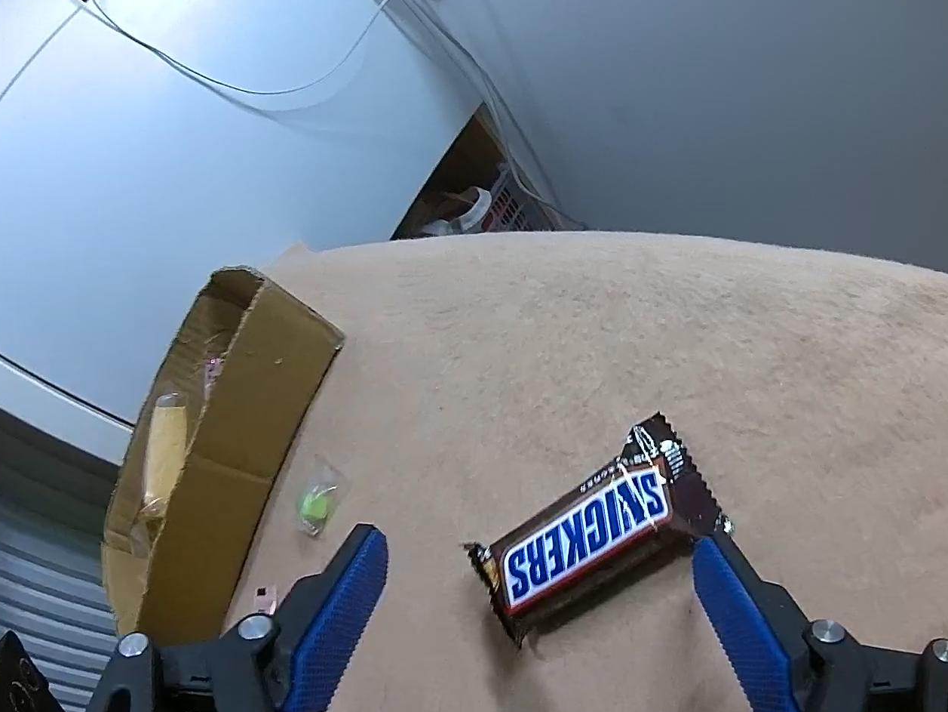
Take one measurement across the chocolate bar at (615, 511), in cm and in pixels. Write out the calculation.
Physical size: about 7.2 cm
Opposite edges: (487, 587), (694, 466)
Size in the image = sqrt((694 - 487)^2 + (587 - 466)^2) = 240 px
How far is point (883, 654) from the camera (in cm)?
6.1
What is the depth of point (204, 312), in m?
0.309
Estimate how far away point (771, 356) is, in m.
0.137
